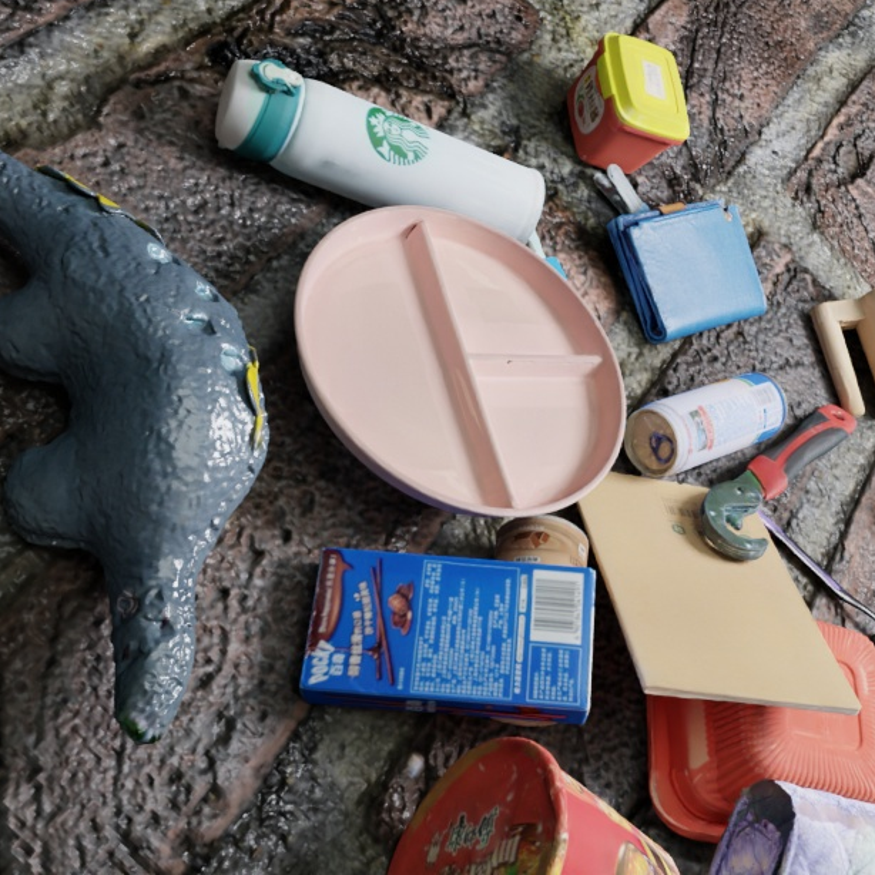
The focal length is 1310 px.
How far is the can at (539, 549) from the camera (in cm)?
78.8
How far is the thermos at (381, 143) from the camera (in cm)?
87.8
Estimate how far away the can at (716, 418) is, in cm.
95.1
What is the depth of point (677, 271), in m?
1.016
